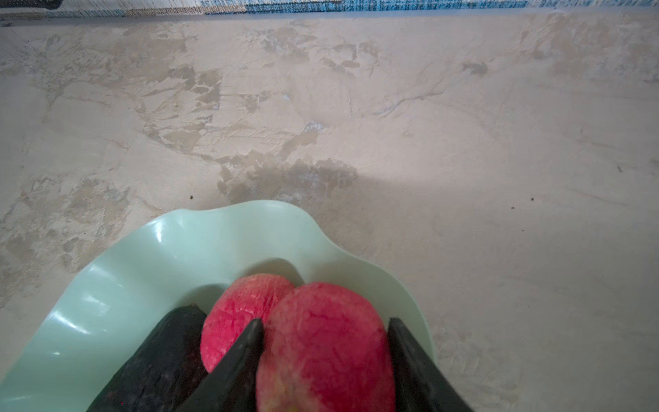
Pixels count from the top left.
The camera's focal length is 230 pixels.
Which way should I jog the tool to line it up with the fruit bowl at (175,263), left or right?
Left
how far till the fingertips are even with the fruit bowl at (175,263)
5.8 cm
